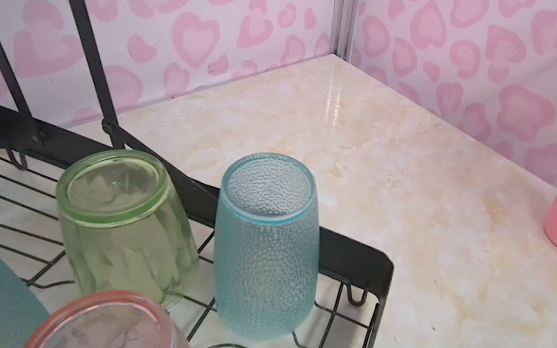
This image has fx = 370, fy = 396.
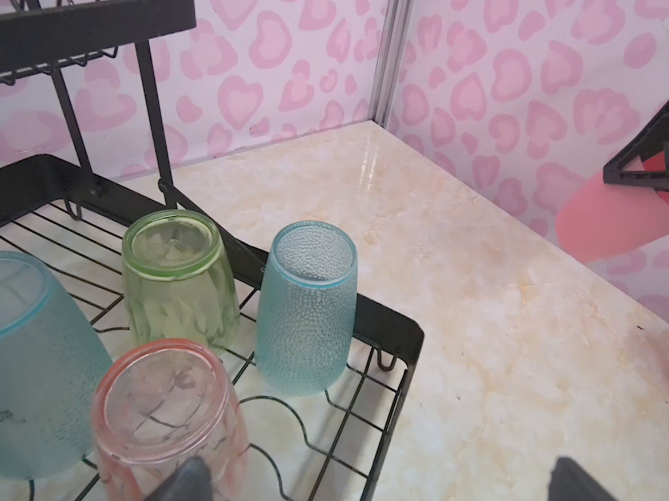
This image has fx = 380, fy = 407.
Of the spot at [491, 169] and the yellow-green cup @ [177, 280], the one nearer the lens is the yellow-green cup @ [177, 280].
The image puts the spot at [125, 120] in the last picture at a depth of 51.3 centimetres.
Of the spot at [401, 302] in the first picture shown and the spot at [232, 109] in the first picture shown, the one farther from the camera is the spot at [232, 109] in the first picture shown.
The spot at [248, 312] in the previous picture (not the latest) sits 26.2 centimetres from the camera.
